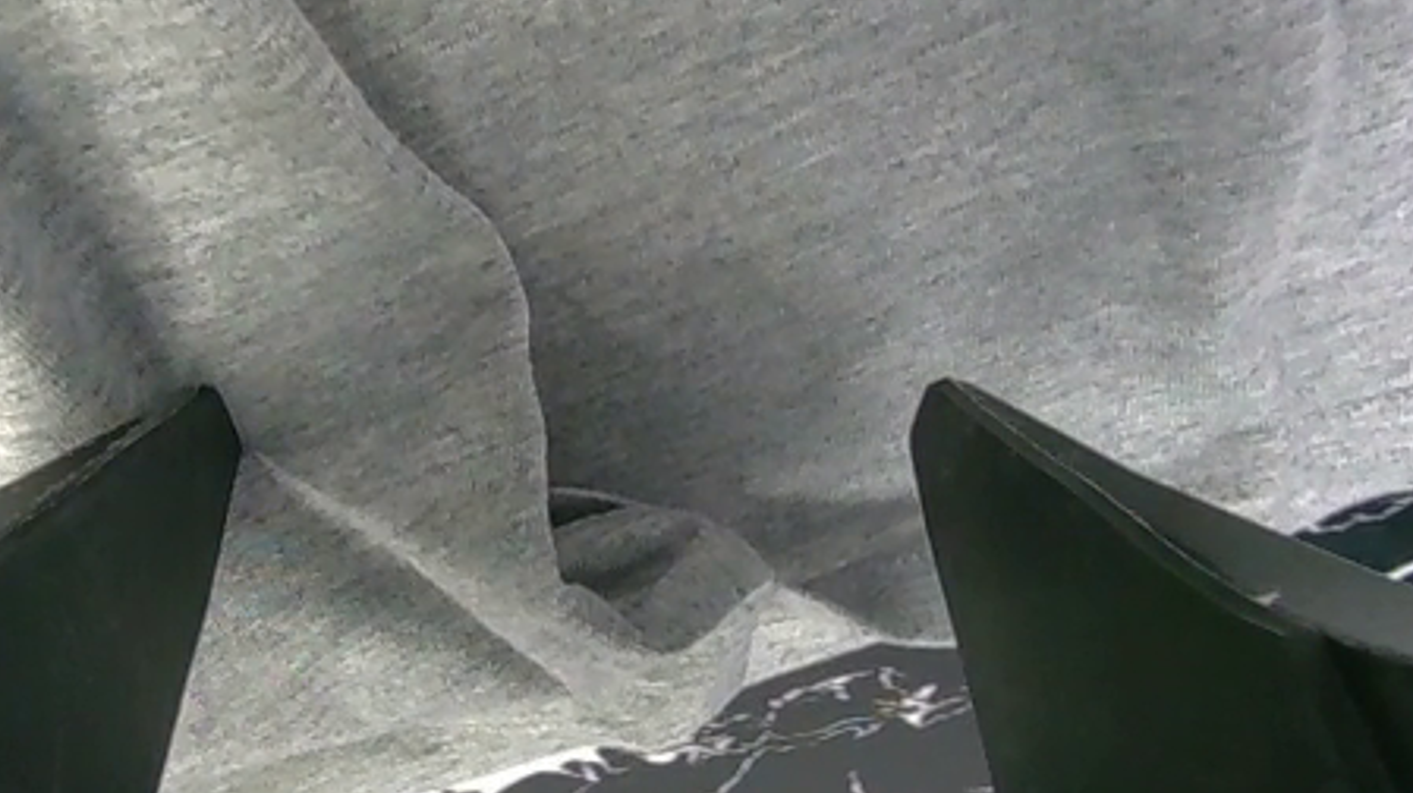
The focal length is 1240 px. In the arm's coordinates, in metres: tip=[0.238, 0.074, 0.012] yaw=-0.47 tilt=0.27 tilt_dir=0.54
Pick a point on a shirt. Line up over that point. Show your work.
Shirt: at (593, 520)
Where the gripper would land: (558, 406)
Error right in the picture ≈ 0.004 m
Error up in the picture ≈ -0.018 m
Picture right, in the arm's axes = (cos(yaw), sin(yaw)) = (cos(-0.47), sin(-0.47)) = (0.892, -0.453)
Picture up, in the arm's axes = (-sin(yaw), cos(yaw)) = (0.453, 0.892)
Move = error right · picture right + error up · picture up = 0.004 · (0.892, -0.453) + (-0.018) · (0.453, 0.892) = (-0.005, -0.018) m
Goal = tip + move = (0.238, 0.074) + (-0.005, -0.018) = (0.233, 0.056) m
Length of the move = √((-0.005)² + (-0.018)²) = 0.019 m
Already lined up (within 0.02 m)? 0.019 < 0.02, so yes
